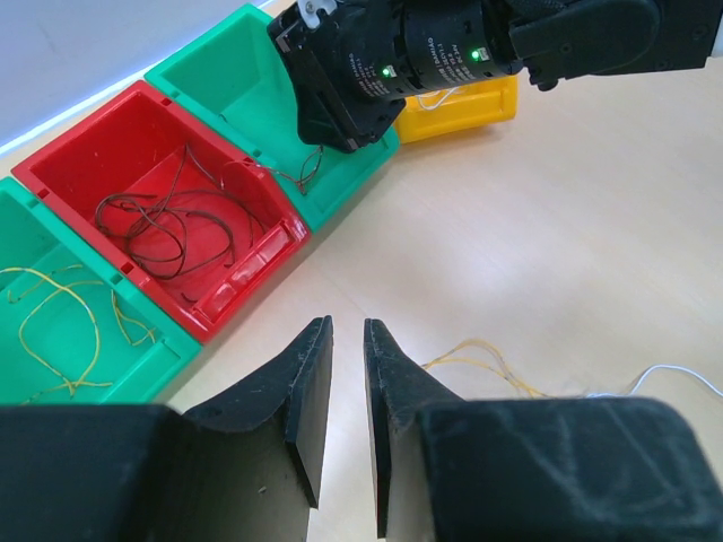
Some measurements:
Question: does the camera sit more than 100 millimeters from the red bin @ (254, 254)
Answer yes or no.
Answer: yes

Question: Report the depth value at the spot at pixel (591, 230).
Answer: 403 millimeters

Question: In this image, which is closer: the spot at pixel (269, 379) or the spot at pixel (567, 212)?
Answer: the spot at pixel (269, 379)

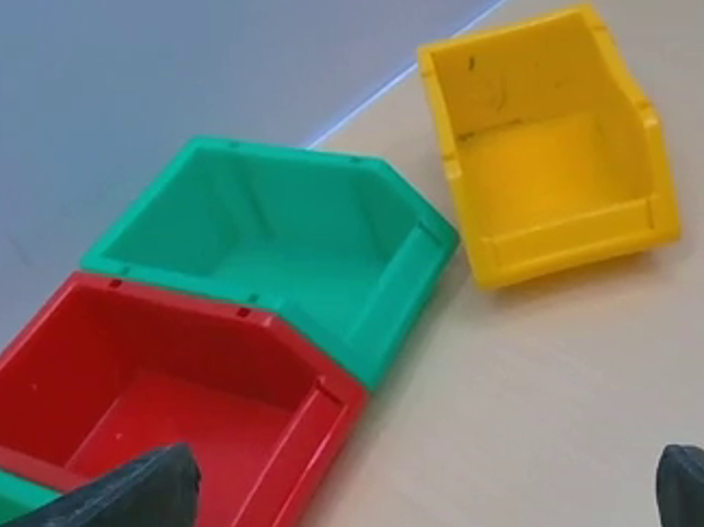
Question: does the camera sit more than 400 millimeters from the spot at pixel (432, 7)
Answer yes or no.
Answer: yes

Question: Report the depth value at the spot at pixel (332, 480).
Answer: 447 millimeters

Question: In this image, which is closer: the spot at pixel (393, 517) or the spot at pixel (295, 20)?
Answer: the spot at pixel (393, 517)

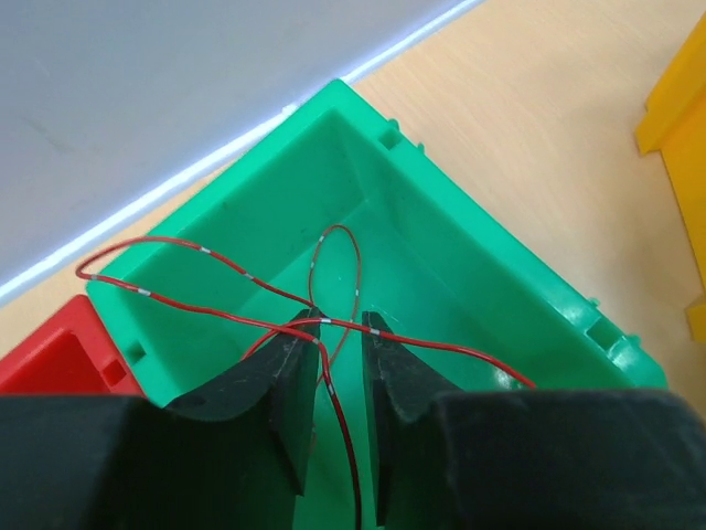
Question: does the camera sit more than 100 millimeters from the spot at pixel (307, 57)
Answer yes or no.
Answer: yes

Question: Report the depth value at the green bin @ (474, 265).
Answer: 147 millimeters

Question: In this image, which is closer: the spot at pixel (563, 223) or the spot at pixel (21, 230)?
Answer: the spot at pixel (563, 223)

